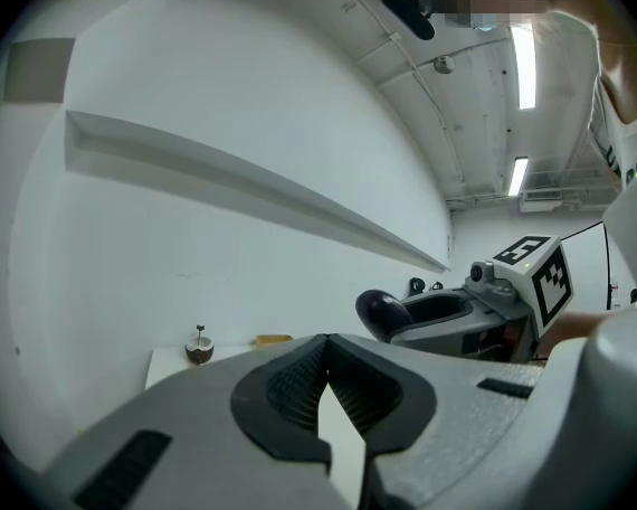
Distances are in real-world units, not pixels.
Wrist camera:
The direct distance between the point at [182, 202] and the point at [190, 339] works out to 0.506 metres.
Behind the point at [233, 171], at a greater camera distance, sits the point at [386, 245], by 0.871 metres.
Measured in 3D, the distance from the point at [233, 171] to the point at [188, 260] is 0.395 metres.
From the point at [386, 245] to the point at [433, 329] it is 1.482 metres.
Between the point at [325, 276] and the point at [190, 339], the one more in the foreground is the point at [190, 339].
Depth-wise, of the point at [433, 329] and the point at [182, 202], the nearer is the point at [433, 329].
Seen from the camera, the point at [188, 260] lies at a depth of 0.551 metres.
